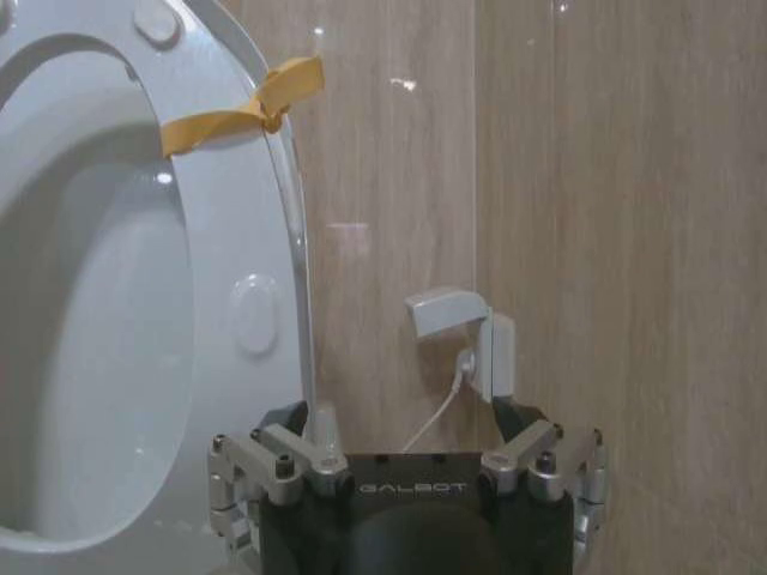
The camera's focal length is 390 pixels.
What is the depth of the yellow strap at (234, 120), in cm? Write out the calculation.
Physical size ≈ 13.4 cm
Edges: (165, 156), (323, 75)
Size in the image = √((323 − 165)² + (156 − 75)²) = 178 px
Depth = focal length × physical size ÷ size in the image = 390 × 13.4 ÷ 178 = 29.4 cm
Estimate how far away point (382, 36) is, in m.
0.713
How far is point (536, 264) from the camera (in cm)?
58.8
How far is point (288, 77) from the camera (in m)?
0.313
